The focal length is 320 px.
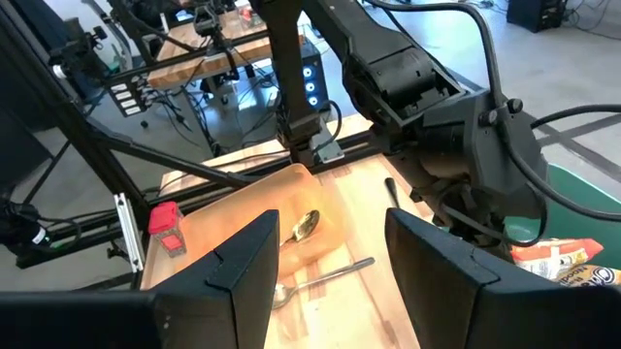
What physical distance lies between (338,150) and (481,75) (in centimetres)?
242.6

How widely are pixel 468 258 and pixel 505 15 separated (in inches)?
169.92

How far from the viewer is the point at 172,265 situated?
587 mm

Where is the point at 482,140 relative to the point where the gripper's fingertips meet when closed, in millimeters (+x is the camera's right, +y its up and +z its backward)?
(111, 41, -110)

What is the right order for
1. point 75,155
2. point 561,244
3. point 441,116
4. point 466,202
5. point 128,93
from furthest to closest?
point 75,155, point 128,93, point 561,244, point 466,202, point 441,116

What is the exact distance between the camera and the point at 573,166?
1664mm

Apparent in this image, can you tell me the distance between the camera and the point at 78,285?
170.0 cm

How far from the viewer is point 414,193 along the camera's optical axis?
0.33m

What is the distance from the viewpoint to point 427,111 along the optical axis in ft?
0.87

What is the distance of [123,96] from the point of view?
1.59m

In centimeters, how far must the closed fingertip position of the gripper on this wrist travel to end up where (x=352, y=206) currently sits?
50.5

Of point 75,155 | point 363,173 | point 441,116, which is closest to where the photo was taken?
point 441,116

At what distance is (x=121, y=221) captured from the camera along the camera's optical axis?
0.60m

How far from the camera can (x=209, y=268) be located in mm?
66

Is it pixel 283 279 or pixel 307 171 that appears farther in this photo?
pixel 307 171

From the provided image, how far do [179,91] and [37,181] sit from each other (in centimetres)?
212.6

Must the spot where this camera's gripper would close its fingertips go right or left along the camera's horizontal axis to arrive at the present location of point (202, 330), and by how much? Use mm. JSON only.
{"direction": "left", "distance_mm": 27}

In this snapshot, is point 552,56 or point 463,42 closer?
point 552,56

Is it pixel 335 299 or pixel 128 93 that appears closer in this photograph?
pixel 335 299

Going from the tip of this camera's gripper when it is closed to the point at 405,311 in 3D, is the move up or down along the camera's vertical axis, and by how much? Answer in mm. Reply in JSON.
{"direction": "down", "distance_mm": 174}

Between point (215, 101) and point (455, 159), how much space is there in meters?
2.44

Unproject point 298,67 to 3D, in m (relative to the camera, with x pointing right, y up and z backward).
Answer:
(-0.018, 0.175, -0.524)

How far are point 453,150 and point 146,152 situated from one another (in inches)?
21.03

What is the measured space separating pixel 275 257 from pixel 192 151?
2115 mm

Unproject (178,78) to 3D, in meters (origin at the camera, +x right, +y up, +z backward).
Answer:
(-0.634, 0.458, -1.521)

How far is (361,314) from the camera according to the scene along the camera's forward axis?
0.45 metres

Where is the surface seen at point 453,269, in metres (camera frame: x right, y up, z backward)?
(0.033, -0.022, -0.071)
